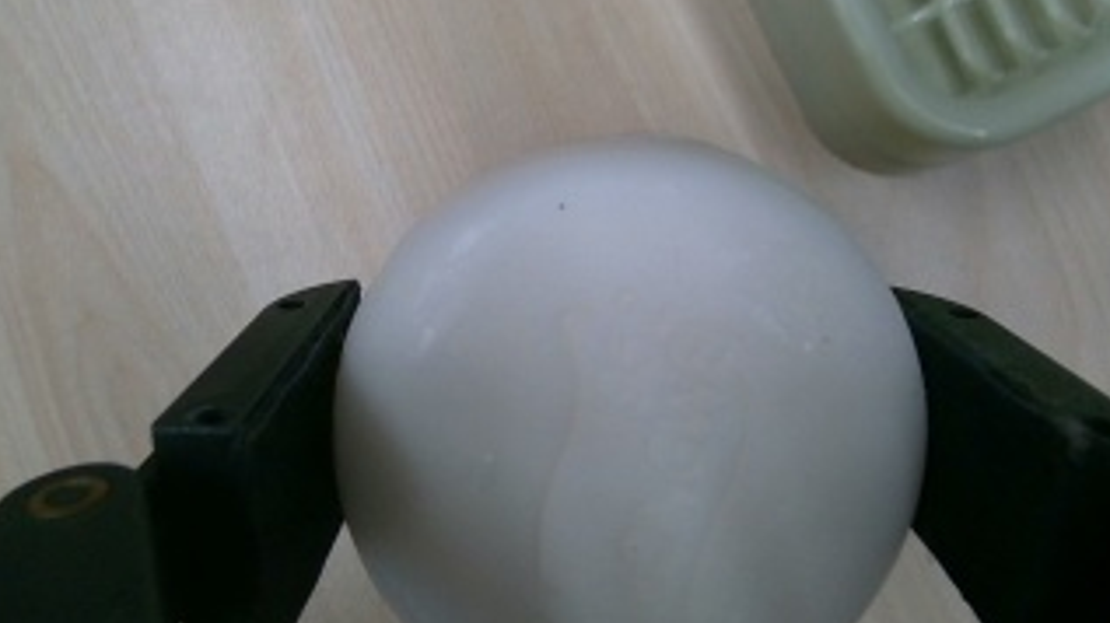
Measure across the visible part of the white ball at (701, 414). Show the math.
Actual size ~ 6.1 cm
Opposite edges: (337, 414), (922, 414)
Size in pixels = 922 - 337 = 585 px
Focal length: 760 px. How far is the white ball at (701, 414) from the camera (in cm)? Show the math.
Depth = focal length * actual size / size in pixels = 760 * 6.1 / 585 = 7.9 cm
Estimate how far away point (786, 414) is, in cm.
7.3
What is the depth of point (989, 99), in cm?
12.5
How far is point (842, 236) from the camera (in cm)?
8.1
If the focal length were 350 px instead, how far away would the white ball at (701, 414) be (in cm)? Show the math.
Depth = focal length * actual size / size in pixels = 350 * 6.1 / 585 = 3.6 cm
